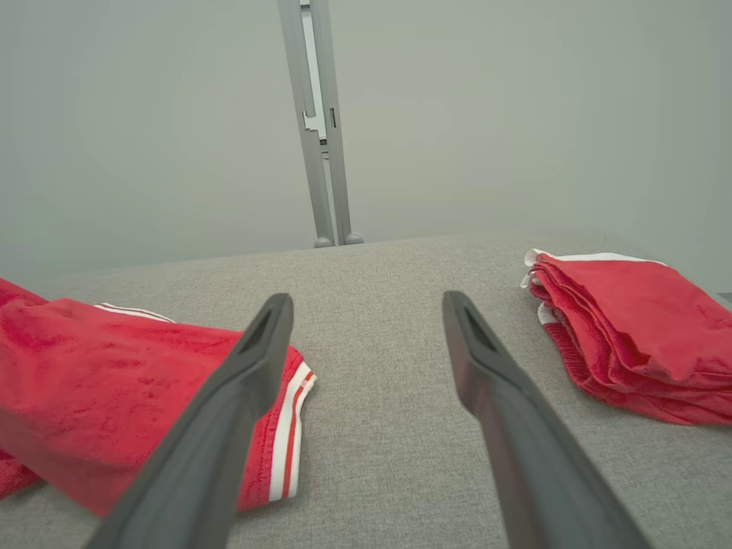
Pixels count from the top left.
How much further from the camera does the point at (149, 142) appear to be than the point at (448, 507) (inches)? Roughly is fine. approximately 19 inches
